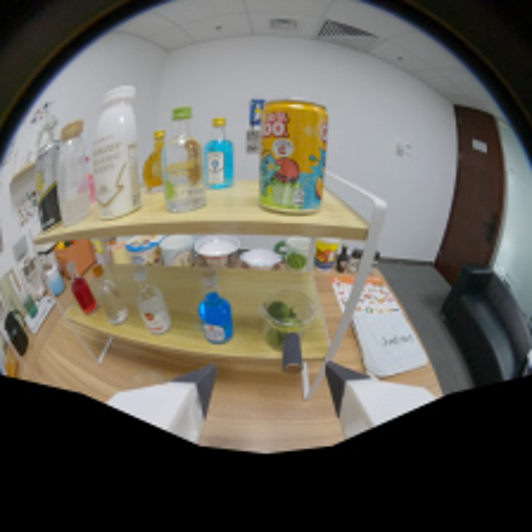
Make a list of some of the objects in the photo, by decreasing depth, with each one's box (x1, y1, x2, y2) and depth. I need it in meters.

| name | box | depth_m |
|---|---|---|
| white bowl | [240, 249, 283, 271] | 0.666 |
| white bowl | [195, 235, 240, 266] | 0.646 |
| yellow liquor bottle | [142, 131, 166, 192] | 0.243 |
| clear glass bottle | [133, 266, 171, 335] | 0.230 |
| clear glass bottle | [93, 264, 128, 325] | 0.227 |
| clear glass bottle | [197, 271, 233, 344] | 0.226 |
| clear glass bottle | [204, 116, 233, 190] | 0.220 |
| two-tier wooden rack | [33, 173, 387, 399] | 0.171 |
| clear glass bottle | [162, 107, 207, 211] | 0.155 |
| yellow beverage can | [259, 100, 328, 214] | 0.123 |

